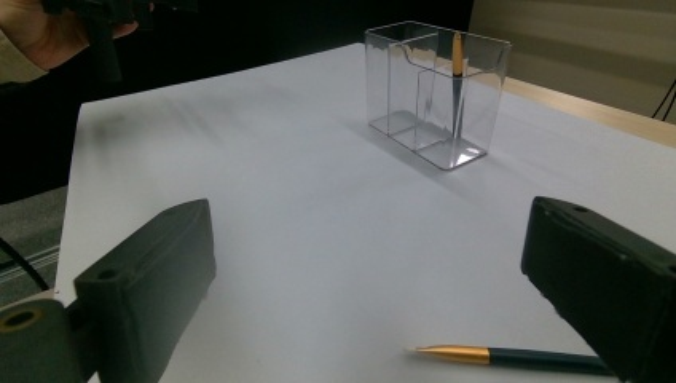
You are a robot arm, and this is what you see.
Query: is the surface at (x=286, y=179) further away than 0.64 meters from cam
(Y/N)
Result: N
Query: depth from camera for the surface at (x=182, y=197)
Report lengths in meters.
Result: approx. 0.309 meters
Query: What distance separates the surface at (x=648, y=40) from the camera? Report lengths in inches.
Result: approx. 42.7 inches
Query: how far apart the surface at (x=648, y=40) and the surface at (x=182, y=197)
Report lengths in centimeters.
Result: approx. 144.1 centimeters
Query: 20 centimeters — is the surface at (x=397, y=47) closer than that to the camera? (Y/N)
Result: N
